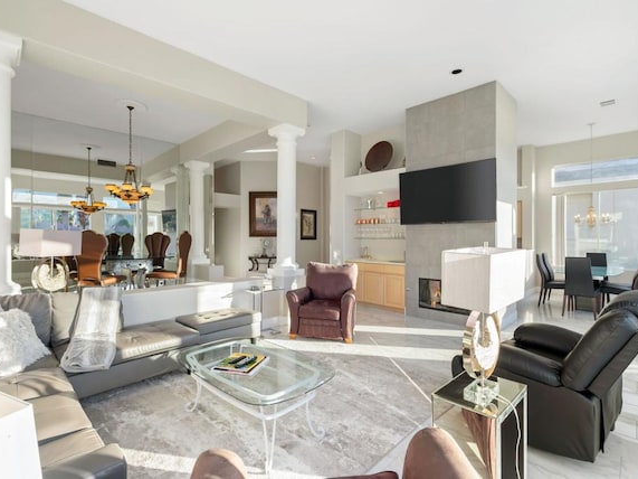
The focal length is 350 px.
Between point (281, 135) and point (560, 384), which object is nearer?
point (560, 384)

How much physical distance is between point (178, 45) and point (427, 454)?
13.9ft

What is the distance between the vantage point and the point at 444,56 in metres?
3.97

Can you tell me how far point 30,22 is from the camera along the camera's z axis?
9.67ft

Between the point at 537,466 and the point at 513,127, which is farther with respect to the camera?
the point at 513,127

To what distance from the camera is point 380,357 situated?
3705 mm

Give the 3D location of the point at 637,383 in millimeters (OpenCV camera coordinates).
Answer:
(2822, 1272, 3033)

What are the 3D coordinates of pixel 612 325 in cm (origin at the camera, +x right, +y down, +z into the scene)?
(158, 46, 184)

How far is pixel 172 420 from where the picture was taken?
246cm

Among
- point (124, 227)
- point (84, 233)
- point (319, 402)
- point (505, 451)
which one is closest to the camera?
point (505, 451)

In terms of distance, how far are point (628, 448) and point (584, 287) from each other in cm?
398

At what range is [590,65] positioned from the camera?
13.7ft

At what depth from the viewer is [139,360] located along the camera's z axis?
9.49ft

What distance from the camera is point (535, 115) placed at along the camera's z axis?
232 inches

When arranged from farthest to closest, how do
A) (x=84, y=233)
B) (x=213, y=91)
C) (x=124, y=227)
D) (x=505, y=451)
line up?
(x=124, y=227) > (x=84, y=233) > (x=213, y=91) > (x=505, y=451)

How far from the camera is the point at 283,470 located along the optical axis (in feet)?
6.38

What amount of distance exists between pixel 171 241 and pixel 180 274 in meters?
1.73

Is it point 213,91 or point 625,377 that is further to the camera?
point 213,91

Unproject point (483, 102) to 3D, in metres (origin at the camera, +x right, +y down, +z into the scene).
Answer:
(2.23, -1.86, 4.68)

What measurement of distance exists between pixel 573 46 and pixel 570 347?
3306 millimetres

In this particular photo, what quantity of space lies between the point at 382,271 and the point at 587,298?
358 centimetres

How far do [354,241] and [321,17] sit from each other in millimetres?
4393

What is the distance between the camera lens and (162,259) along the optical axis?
6796mm
